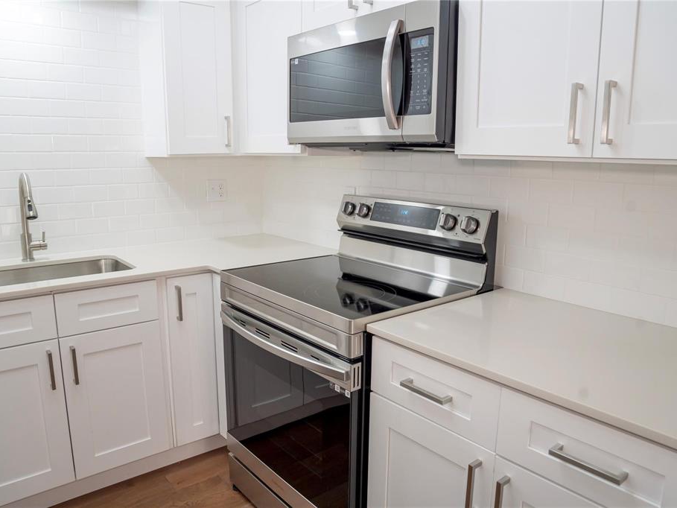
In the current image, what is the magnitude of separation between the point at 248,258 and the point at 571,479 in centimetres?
159

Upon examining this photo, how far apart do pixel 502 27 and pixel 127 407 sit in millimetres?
1917

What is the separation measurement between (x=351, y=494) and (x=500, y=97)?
1.21 metres

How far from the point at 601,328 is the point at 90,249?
2.16 meters

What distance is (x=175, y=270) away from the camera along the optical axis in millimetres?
2137

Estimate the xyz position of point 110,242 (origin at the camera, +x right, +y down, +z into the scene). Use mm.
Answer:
(-1086, -55, 2528)

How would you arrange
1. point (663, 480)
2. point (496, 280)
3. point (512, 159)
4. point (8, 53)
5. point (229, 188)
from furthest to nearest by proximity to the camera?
point (229, 188) → point (8, 53) → point (496, 280) → point (512, 159) → point (663, 480)

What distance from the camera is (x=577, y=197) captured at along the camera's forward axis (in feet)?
5.24

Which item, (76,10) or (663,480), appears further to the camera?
(76,10)

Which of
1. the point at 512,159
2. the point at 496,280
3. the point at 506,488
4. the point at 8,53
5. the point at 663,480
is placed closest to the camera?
the point at 663,480

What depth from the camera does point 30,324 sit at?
6.13ft

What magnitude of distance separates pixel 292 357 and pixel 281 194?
137 centimetres

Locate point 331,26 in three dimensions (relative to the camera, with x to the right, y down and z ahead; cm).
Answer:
(-3, -79, 182)

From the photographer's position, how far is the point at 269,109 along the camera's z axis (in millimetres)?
2270

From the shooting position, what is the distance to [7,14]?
7.06ft

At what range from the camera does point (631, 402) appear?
102cm

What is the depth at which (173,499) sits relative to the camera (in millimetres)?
2135

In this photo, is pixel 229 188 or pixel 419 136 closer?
pixel 419 136

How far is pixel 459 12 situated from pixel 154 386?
1.79 metres

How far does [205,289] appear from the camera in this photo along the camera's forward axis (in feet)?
7.35

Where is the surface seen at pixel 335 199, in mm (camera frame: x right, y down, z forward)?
(-14, -256, 2502)

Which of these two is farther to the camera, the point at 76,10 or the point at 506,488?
the point at 76,10

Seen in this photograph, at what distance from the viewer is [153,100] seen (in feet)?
7.91
